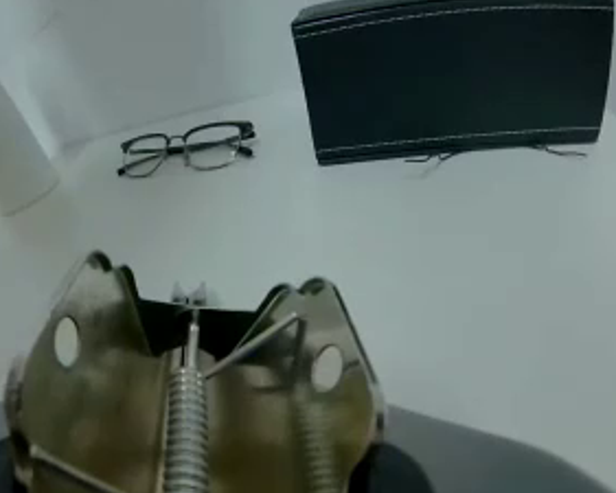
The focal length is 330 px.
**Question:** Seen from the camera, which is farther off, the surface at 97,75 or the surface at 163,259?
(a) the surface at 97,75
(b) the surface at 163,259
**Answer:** a

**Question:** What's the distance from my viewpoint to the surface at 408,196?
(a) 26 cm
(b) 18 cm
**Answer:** b

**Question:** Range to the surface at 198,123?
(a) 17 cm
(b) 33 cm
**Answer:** b

